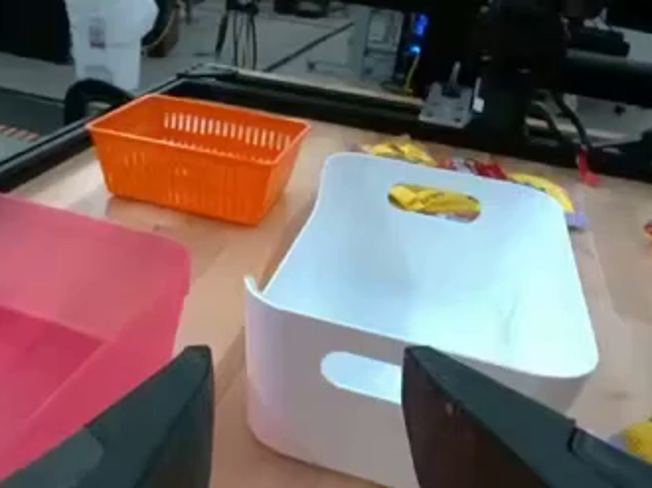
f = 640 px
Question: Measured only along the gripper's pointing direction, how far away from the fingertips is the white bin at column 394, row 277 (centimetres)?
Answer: 29.9

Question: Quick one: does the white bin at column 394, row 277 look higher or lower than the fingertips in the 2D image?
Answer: higher

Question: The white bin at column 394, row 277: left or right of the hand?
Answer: right

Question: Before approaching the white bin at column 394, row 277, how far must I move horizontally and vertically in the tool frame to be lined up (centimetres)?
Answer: 8.2 to the right; 10.0 down

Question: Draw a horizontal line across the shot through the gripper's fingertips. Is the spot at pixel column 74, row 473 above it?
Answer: no

